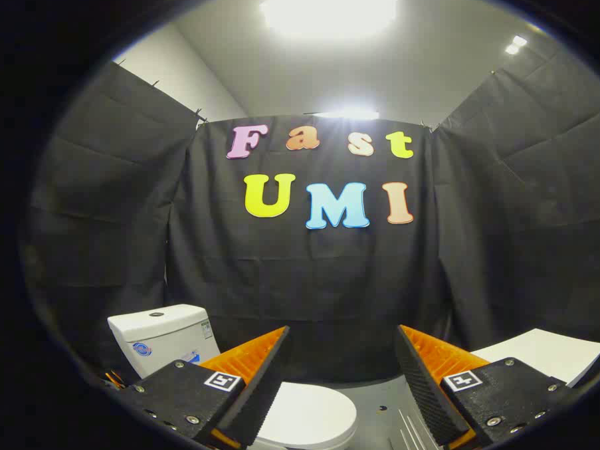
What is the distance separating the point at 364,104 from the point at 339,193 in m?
2.414

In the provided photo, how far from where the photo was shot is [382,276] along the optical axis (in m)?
1.086

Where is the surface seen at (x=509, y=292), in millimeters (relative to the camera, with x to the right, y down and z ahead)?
(777, 290, 500)

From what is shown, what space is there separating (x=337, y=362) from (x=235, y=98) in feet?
12.864

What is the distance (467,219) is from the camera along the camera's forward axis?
857 mm

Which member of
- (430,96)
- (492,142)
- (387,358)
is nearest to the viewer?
(492,142)

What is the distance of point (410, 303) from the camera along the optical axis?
1.030m

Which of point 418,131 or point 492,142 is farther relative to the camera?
point 418,131

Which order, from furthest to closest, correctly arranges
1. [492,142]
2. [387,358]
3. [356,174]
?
[356,174], [387,358], [492,142]

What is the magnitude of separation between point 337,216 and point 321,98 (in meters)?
2.606

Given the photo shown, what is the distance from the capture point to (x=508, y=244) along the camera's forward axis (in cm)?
55.3

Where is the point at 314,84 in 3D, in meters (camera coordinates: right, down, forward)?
(0.050, -2.267, 2.453)

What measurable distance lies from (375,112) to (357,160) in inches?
87.53

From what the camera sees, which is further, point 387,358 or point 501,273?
point 387,358

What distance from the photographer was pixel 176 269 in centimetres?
114.9

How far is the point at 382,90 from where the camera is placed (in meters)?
2.309

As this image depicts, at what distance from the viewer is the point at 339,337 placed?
1021 mm

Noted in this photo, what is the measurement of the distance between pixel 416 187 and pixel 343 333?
1.109m

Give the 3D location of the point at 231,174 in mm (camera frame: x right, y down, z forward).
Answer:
(-470, -383, 1381)

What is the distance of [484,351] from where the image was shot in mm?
301

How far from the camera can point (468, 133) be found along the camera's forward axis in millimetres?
838

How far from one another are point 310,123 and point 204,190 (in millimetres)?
942

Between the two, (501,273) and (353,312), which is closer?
(501,273)
